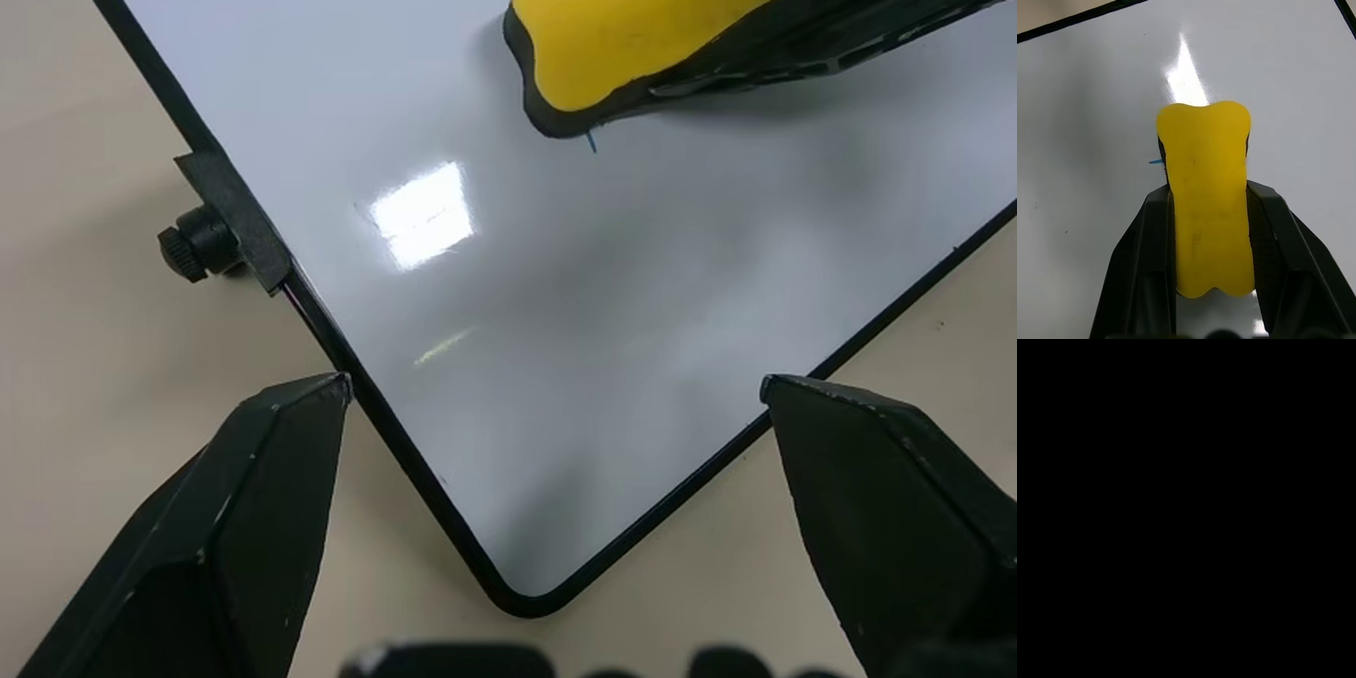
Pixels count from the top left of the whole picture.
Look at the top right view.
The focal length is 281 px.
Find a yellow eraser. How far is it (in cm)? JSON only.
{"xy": [1205, 161], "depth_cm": 9.4}
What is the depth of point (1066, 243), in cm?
11.7
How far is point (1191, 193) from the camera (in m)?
0.090
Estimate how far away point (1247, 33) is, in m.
0.136
